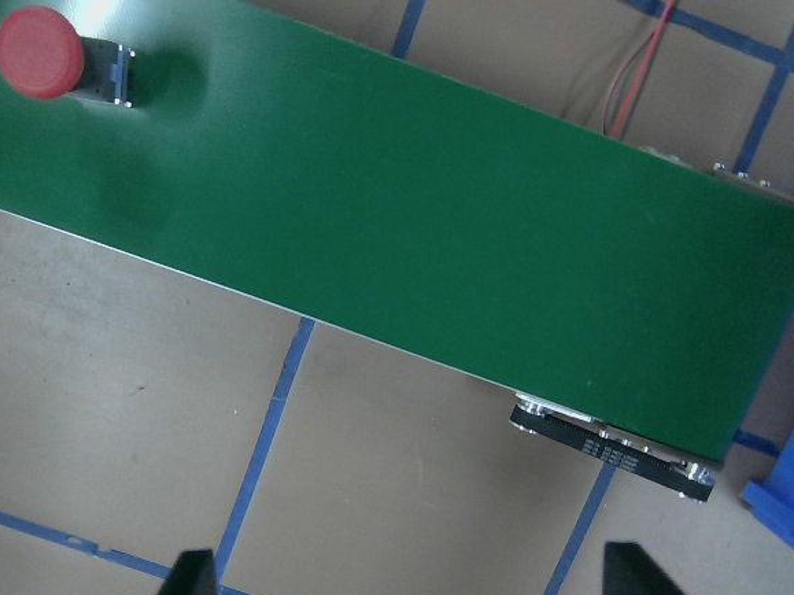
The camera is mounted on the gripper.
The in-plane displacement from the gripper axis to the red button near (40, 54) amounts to 15.6 centimetres left and 16.7 centimetres up.
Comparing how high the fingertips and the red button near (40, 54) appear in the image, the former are lower.
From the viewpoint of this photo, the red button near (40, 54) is 28.8 centimetres away.
